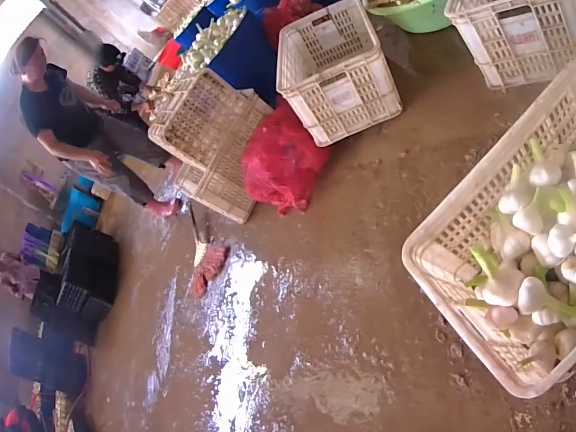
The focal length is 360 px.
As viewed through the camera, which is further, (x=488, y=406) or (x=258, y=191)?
(x=258, y=191)

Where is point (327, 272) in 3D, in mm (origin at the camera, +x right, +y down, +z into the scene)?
(118, 173, 1100)

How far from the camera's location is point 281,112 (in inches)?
52.46

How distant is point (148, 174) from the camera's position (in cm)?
264.8

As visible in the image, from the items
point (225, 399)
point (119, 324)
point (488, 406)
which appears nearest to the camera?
point (488, 406)

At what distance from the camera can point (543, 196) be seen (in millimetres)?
489

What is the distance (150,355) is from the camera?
186.9cm

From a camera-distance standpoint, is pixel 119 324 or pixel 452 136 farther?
pixel 119 324

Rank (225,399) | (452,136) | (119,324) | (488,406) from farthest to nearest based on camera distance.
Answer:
(119,324), (225,399), (452,136), (488,406)

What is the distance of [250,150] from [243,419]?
3.174ft

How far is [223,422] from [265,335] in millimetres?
402

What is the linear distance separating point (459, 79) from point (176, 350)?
1.684 meters

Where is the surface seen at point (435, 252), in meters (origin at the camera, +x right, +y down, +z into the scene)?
(0.272, 0.071, 0.636)

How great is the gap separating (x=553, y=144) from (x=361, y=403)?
77.1 cm

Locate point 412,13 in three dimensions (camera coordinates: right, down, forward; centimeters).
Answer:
(39.9, -72.4, 109.2)

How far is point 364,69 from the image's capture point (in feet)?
3.342

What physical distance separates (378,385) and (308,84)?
2.837 feet

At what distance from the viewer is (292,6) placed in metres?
1.635

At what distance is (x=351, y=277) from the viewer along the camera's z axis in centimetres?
102.0

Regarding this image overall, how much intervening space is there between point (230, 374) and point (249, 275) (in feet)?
1.265

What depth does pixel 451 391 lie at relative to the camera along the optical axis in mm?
679

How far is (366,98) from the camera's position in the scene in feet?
3.593
